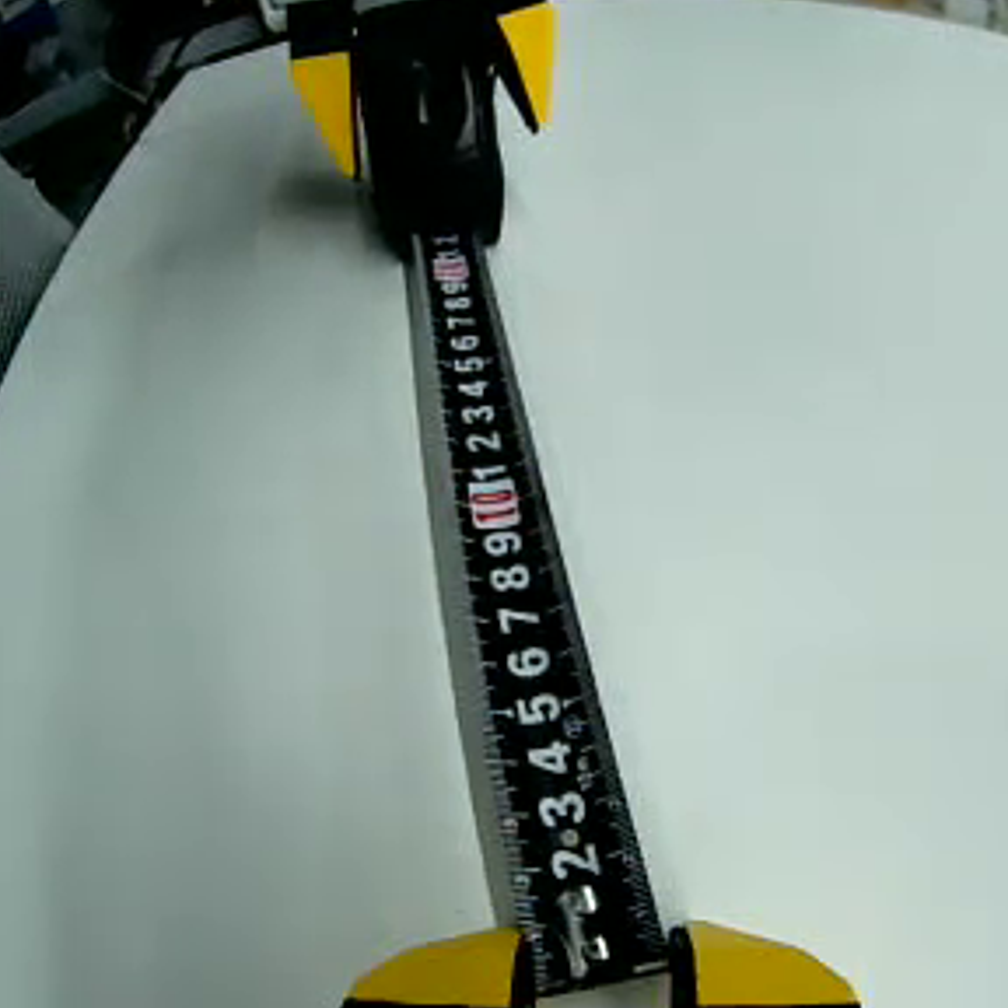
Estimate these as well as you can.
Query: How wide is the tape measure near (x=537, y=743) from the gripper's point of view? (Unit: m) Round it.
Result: about 0.03m
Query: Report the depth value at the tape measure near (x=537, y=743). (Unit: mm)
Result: about 139mm
